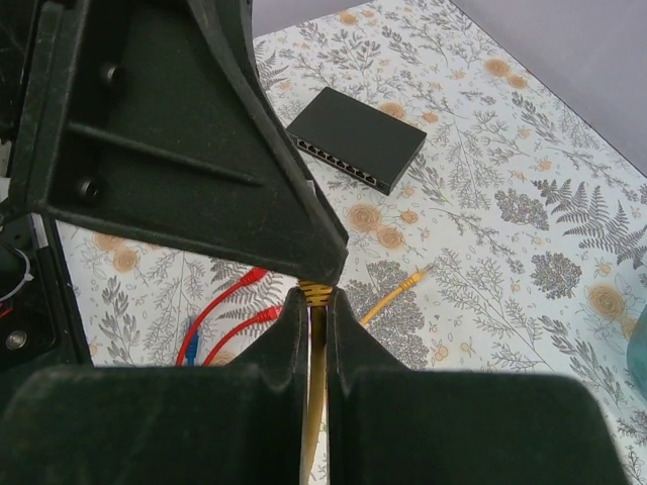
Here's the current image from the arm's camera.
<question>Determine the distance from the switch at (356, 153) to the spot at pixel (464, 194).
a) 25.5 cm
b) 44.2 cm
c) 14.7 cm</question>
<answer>c) 14.7 cm</answer>
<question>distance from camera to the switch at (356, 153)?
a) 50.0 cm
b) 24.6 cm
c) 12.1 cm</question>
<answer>a) 50.0 cm</answer>
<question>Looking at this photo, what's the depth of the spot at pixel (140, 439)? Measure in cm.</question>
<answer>3.1 cm</answer>
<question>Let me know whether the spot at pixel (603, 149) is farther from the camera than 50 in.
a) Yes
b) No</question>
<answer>b) No</answer>
